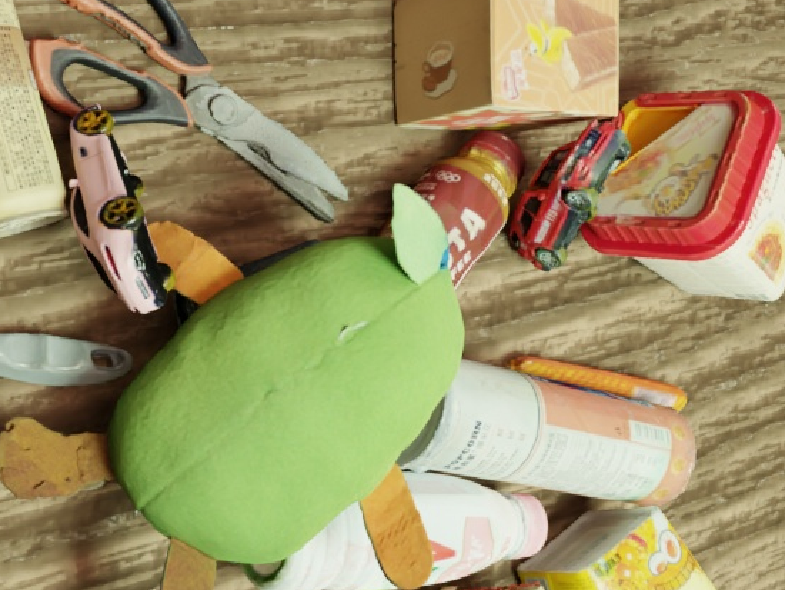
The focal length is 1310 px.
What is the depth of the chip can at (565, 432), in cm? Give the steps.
Edges: (427, 423), (694, 465)
Real span across the view ≈ 16.5 cm
Span in the image = √((694 - 427)² + (465 - 423)²) = 270 px
Distance from the camera = focal length · real span / span in the image = 1310 · 16.5 / 270 = 80.1 cm
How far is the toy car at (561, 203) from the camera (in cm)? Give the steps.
Edges: (619, 117), (527, 260)
Real span across the view ≈ 10.2 cm
Span in the image = √((619 - 527)² + (260 - 117)²) = 170 px
Distance from the camera = focal length · real span / span in the image = 1310 · 10.2 / 170 = 78.6 cm
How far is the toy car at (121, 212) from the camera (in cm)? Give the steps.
Edges: (79, 113), (147, 313)
Real span across the view ≈ 10.3 cm
Span in the image = √((147 - 79)² + (313 - 113)²) = 211 px
Distance from the camera = focal length · real span / span in the image = 1310 · 10.3 / 211 = 63.9 cm
